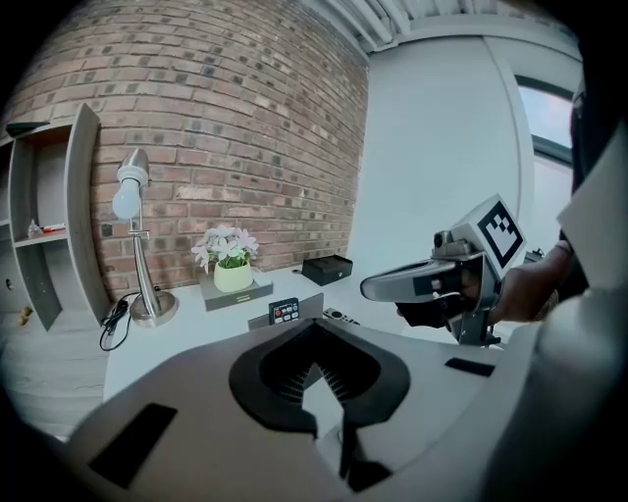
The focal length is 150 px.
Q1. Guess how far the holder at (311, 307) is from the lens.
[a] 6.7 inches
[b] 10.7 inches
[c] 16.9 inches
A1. b

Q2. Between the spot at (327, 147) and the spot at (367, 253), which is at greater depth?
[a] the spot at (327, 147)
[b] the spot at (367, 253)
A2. b

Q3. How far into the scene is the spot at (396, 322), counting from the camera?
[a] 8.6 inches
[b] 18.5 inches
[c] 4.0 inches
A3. b

